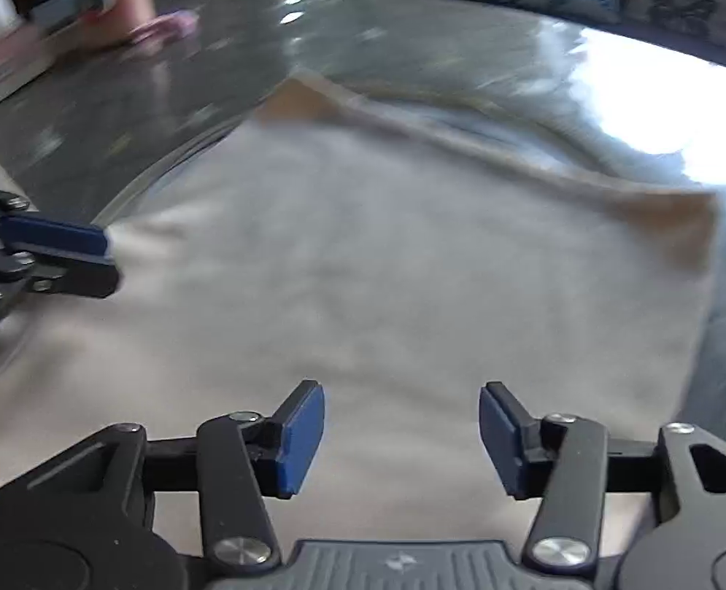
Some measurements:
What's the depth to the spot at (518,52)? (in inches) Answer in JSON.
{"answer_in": 15.8}

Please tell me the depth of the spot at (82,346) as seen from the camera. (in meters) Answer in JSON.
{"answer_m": 0.218}

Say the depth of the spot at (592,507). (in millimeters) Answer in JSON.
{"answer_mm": 66}

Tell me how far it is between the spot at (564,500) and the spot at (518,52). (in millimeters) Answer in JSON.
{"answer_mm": 415}

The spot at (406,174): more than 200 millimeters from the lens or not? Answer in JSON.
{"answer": true}

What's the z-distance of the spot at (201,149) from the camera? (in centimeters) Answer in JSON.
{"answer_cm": 33.4}

